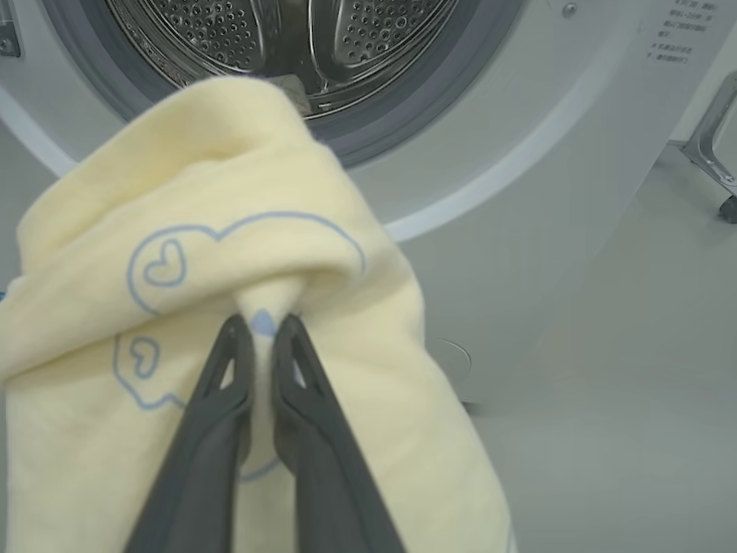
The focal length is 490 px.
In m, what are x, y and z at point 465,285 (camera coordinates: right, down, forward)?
(0.087, 0.008, 0.487)

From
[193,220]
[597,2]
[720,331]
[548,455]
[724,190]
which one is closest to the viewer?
[193,220]

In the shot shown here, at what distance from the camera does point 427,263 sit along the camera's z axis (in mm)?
466

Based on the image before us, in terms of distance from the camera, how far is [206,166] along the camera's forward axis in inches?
3.93

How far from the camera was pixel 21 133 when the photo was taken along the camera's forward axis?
34.6cm

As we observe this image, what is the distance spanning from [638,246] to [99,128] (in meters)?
0.94

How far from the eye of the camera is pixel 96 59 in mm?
327

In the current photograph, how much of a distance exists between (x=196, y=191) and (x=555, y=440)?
0.64 metres

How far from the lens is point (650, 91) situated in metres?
0.36

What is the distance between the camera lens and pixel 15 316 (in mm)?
103

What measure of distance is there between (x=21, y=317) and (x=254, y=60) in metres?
0.33

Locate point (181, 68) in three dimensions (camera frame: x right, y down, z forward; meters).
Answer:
(-0.149, -0.168, 0.369)

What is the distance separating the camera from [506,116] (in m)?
0.39

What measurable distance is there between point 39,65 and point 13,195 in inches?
5.11

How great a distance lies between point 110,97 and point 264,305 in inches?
13.50

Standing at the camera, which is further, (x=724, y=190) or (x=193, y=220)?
(x=724, y=190)

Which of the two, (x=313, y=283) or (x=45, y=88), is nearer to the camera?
(x=313, y=283)

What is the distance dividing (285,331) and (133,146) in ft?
0.19

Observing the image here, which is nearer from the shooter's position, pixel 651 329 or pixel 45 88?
pixel 45 88

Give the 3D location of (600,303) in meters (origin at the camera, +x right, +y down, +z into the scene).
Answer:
(0.352, 0.041, 0.851)

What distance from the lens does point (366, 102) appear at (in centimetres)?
38.7

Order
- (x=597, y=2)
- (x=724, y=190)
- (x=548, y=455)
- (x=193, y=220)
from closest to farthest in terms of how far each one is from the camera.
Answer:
(x=193, y=220), (x=597, y=2), (x=548, y=455), (x=724, y=190)

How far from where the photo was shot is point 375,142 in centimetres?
39.4
